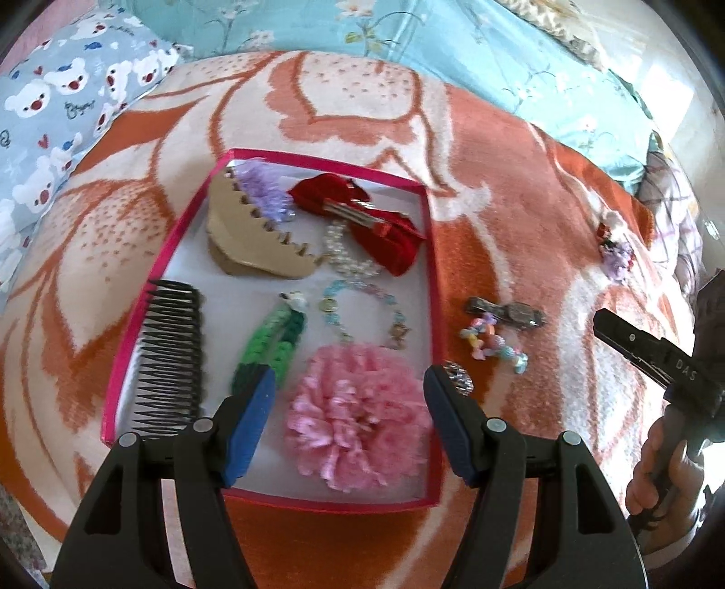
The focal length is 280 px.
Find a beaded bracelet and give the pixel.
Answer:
[362, 313]

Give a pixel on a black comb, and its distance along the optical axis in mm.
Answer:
[170, 357], 152 mm

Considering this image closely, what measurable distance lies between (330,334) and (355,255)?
0.07 meters

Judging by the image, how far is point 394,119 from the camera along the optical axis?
1.178 feet

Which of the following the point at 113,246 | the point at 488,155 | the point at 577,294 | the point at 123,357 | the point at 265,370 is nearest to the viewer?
the point at 265,370

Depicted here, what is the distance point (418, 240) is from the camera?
228 millimetres

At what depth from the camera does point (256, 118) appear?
0.31 m

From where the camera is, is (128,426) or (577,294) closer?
(128,426)

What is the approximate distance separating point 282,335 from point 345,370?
0.171 ft

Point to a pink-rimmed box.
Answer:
(135, 326)

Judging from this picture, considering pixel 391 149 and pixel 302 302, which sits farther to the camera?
pixel 391 149

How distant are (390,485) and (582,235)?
43.7 centimetres

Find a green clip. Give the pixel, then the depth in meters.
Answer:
[272, 340], 0.181 meters

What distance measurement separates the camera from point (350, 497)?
13.8 cm

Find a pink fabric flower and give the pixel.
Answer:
[358,417]

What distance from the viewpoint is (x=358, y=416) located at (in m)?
0.14

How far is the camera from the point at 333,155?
304 millimetres

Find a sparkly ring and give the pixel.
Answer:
(458, 378)

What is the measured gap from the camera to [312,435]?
13.3 cm

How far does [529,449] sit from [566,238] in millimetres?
381

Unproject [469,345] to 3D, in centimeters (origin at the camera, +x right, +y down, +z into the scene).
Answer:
(10.7, 4.3, 23.0)

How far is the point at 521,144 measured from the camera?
40.0 cm

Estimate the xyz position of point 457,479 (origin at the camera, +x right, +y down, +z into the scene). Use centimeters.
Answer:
(8.3, 13.8, 16.9)
